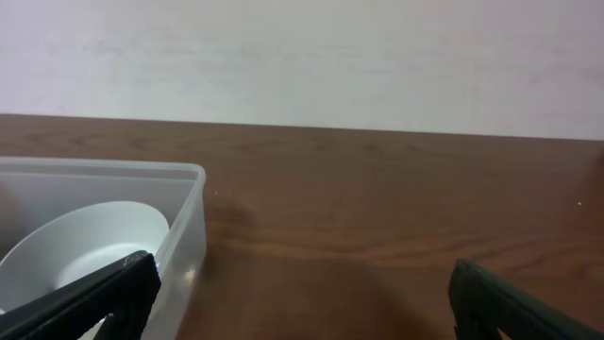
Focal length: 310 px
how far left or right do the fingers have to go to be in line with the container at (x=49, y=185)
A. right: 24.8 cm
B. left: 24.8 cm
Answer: B
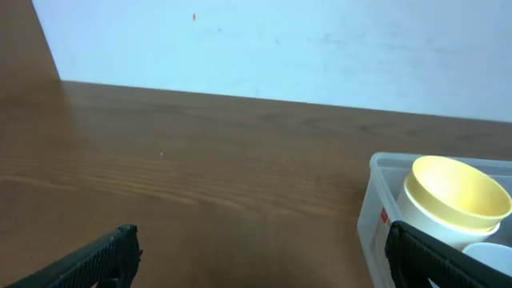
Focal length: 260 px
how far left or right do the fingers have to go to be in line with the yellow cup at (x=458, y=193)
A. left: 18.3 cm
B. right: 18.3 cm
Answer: B
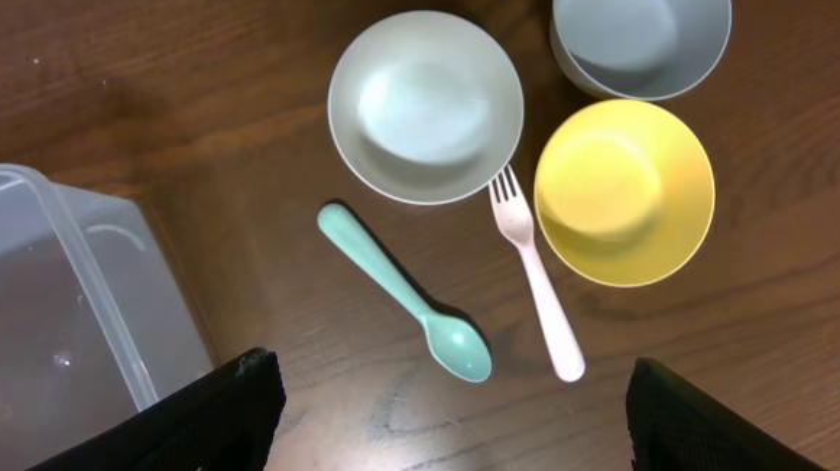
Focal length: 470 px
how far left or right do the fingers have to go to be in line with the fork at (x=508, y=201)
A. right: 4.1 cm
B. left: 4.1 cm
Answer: A
